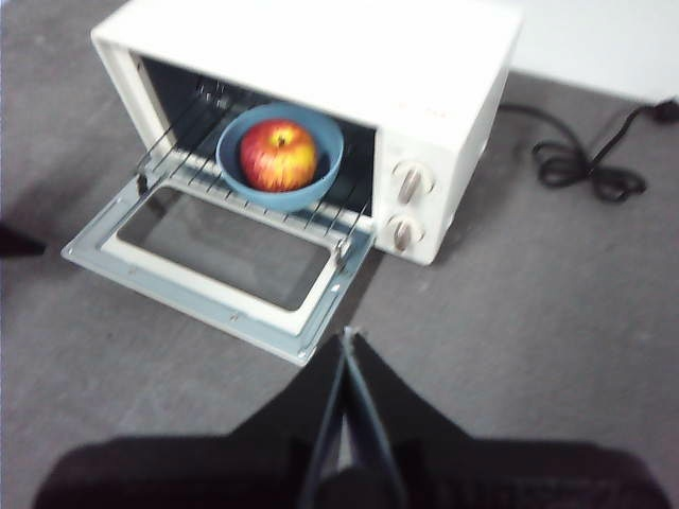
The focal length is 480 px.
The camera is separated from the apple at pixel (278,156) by 43.5 centimeters.
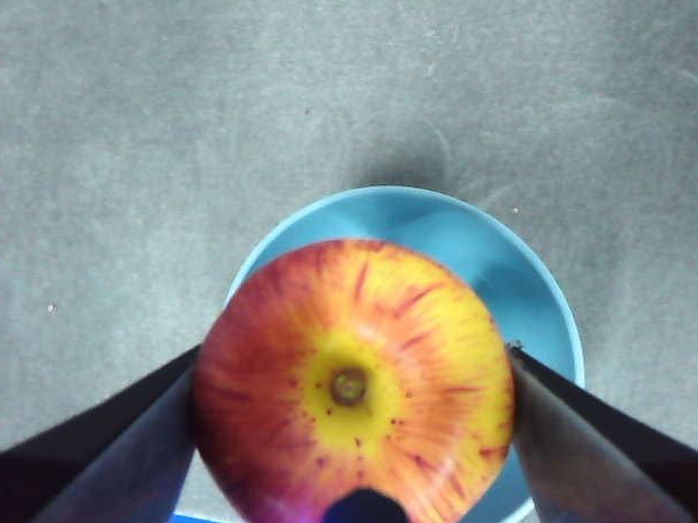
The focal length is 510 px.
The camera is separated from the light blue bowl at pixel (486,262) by 19.0 centimeters.
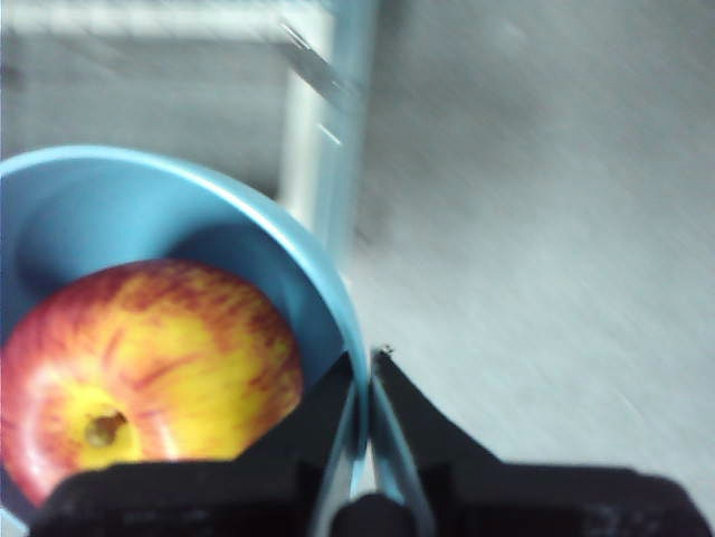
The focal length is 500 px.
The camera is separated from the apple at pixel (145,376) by 11.9 centimeters.
